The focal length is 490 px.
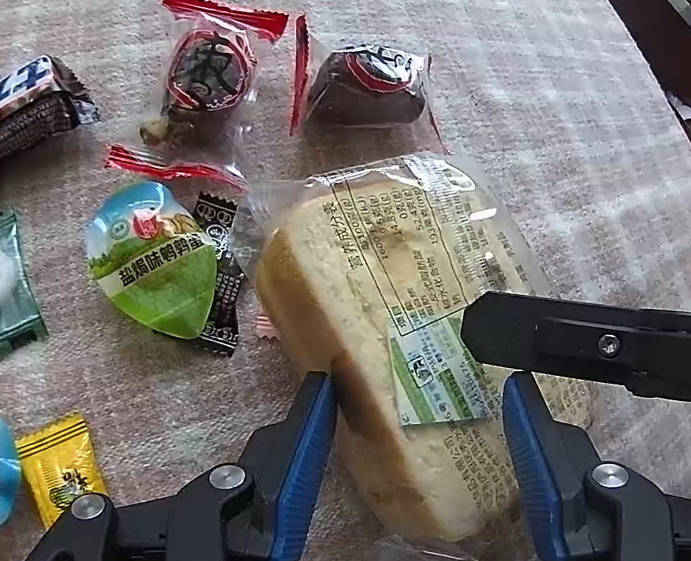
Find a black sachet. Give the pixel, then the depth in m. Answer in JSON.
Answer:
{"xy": [224, 280], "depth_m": 0.158}

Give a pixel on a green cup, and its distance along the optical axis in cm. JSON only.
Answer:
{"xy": [157, 261], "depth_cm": 14.3}

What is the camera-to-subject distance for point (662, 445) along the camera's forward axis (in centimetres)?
21.0

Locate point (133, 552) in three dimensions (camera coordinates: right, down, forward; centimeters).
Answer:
(-3.9, 4.7, 7.0)

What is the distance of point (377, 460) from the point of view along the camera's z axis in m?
0.12

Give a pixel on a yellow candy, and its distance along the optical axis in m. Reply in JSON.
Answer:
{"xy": [58, 469], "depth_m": 0.122}

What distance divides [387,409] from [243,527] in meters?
0.05

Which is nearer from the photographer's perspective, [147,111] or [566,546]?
[566,546]

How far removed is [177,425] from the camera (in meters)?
0.14

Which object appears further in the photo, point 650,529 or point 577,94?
point 577,94

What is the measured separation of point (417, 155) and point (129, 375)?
0.378 feet

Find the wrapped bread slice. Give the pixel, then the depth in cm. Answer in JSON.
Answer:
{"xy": [401, 320], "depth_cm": 12.5}

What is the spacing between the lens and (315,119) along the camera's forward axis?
0.19 m

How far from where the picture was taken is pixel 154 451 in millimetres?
140

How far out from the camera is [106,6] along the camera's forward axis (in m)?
0.18

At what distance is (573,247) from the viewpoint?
22.5cm

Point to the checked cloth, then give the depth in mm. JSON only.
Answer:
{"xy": [511, 52], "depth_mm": 265}

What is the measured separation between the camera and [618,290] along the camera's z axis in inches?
9.00

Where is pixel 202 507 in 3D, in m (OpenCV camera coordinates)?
(-0.026, 0.039, 0.074)

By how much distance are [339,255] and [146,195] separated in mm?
71

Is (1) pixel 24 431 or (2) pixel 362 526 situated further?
(2) pixel 362 526

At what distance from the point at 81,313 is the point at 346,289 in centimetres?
9.4
